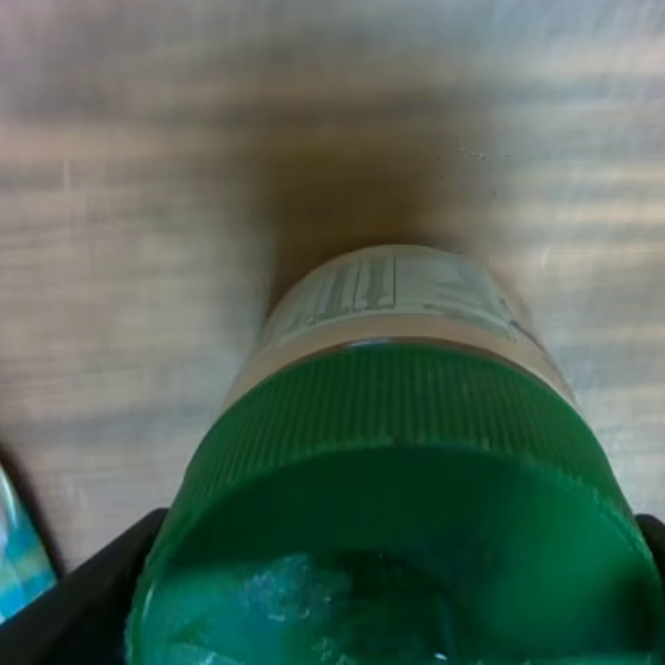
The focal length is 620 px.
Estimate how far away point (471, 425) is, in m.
0.072
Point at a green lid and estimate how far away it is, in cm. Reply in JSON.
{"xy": [400, 530], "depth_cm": 7.1}
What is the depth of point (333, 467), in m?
0.069
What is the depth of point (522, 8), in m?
0.126
